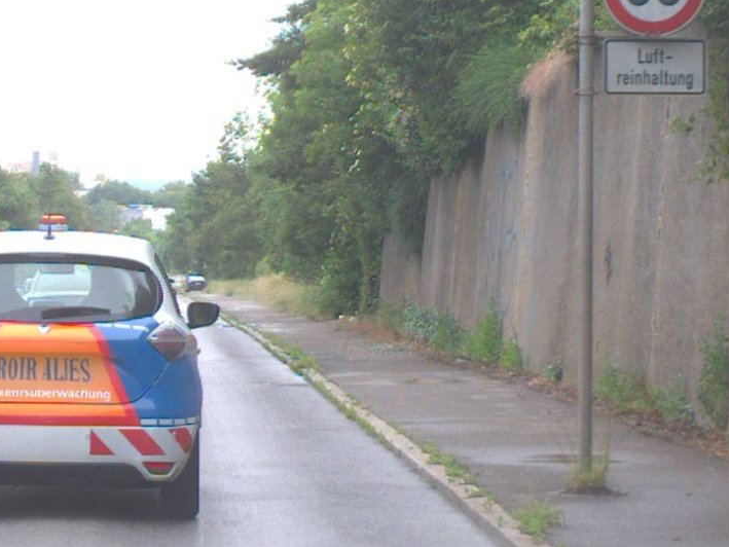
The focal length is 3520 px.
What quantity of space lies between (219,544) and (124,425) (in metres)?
0.83

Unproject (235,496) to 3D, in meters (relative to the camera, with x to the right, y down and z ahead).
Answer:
(-0.75, 1.29, 20.60)

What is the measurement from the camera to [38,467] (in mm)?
17920

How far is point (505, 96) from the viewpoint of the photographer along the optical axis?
42374mm

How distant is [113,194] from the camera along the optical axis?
709 inches

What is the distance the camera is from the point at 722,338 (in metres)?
26.4

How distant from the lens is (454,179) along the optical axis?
54.3 metres

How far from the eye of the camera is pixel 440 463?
78.4 feet

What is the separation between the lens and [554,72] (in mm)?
40053

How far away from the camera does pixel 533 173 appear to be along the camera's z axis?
42.2 meters

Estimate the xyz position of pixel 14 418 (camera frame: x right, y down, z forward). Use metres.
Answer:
(-1.79, 0.74, 17.96)

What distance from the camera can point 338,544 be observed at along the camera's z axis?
17.5 meters

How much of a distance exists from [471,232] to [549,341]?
42.6 ft

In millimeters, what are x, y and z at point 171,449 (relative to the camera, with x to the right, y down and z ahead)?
(-988, 894, 17960)
